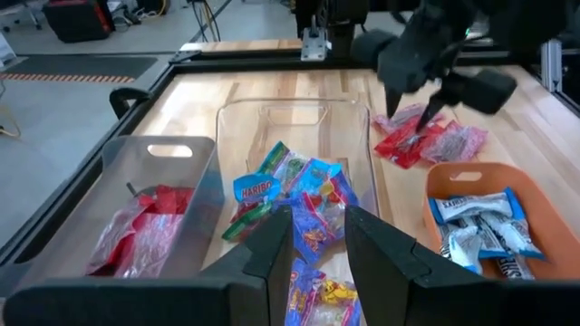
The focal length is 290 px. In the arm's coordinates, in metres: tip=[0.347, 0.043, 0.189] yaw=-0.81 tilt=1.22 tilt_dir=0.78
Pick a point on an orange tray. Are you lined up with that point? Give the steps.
Orange tray: pixel (462, 179)
Where the gripper would land, going straight down: below the picture
Offset right in the picture: about 0.170 m
Offset up in the picture: about 0.167 m
Picture right, in the arm's axes = (cos(yaw), sin(yaw)) = (cos(-0.81), sin(-0.81)) = (0.689, -0.724)
Picture up, in the arm's axes = (-sin(yaw), cos(yaw)) = (0.724, 0.689)
Move = offset right * picture right + offset up * picture up = 0.170 * (0.689, -0.724) + 0.167 * (0.724, 0.689) = (0.238, -0.008) m
Goal = tip + move = (0.347, 0.043) + (0.238, -0.008) = (0.585, 0.035) m
Distance to move = sqrt(0.238^2 + (-0.008)^2) = 0.238 m
Lined up (within 0.02 m)? 0.238 >= 0.02, so no
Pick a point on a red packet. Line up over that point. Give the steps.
Red packet: pixel (403, 144)
Where the gripper would land, going straight down: below the picture
Offset right in the picture: about 0.140 m
Offset up in the picture: about 0.275 m
Picture right, in the arm's axes = (cos(yaw), sin(yaw)) = (cos(-0.81), sin(-0.81)) = (0.689, -0.724)
Picture up, in the arm's axes = (-sin(yaw), cos(yaw)) = (0.724, 0.689)
Move = offset right * picture right + offset up * picture up = 0.140 * (0.689, -0.724) + 0.275 * (0.724, 0.689) = (0.296, 0.088) m
Goal = tip + move = (0.347, 0.043) + (0.296, 0.088) = (0.643, 0.131) m
Distance to move = sqrt(0.296^2 + 0.088^2) = 0.309 m
Already lined up (within 0.02 m)? 0.309 >= 0.02, so no
